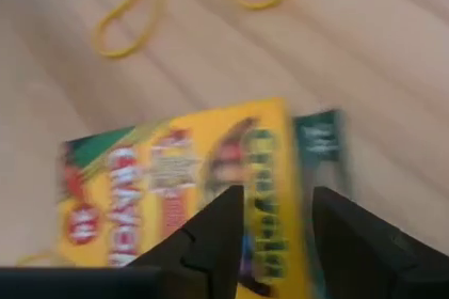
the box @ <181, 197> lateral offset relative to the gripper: left: 3.5 cm
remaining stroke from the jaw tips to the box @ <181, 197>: 1.0 cm
